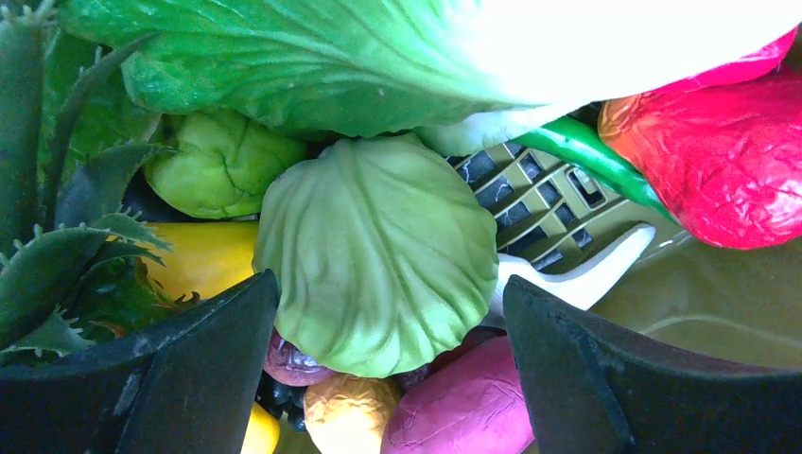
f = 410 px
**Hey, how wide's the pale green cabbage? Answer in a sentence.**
The span of the pale green cabbage from edge to edge is 0.079 m.

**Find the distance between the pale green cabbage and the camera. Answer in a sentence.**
The pale green cabbage lies at roughly 0.135 m from the camera.

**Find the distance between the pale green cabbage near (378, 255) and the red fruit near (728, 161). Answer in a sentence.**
distance from the pale green cabbage to the red fruit is roughly 0.114 m

